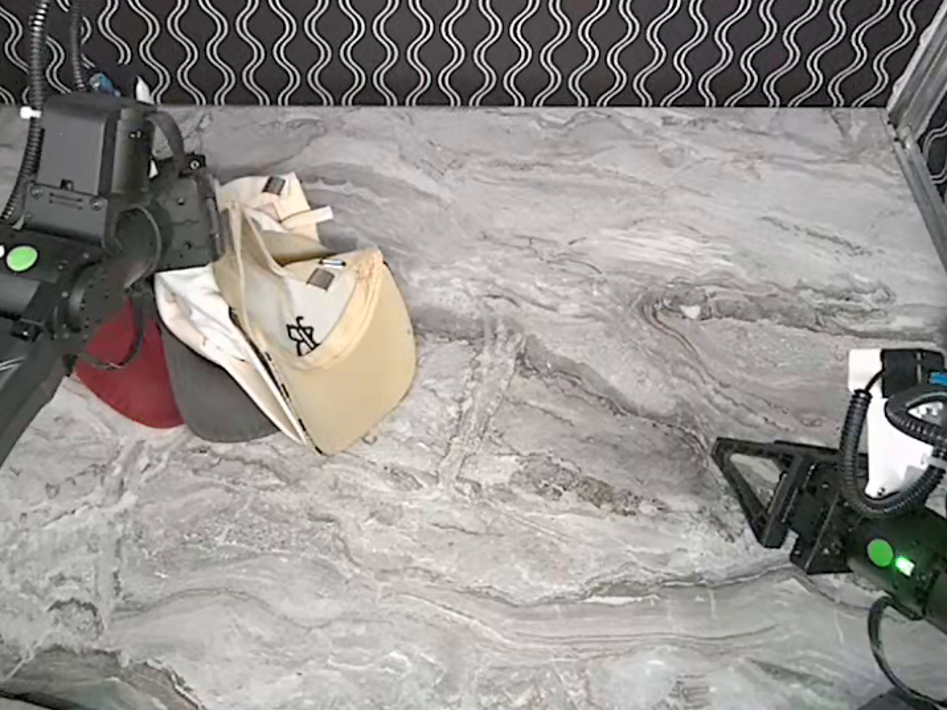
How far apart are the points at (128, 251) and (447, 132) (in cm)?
68.5
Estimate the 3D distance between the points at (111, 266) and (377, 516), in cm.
46.0
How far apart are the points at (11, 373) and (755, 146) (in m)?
0.974
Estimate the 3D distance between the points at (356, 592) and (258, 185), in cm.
40.0
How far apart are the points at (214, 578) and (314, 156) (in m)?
0.511
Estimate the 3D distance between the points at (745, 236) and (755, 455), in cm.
51.8
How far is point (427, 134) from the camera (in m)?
1.223
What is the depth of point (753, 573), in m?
0.877
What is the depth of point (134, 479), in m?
0.934
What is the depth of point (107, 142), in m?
0.558
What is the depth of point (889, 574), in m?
0.570
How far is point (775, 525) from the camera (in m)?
0.608
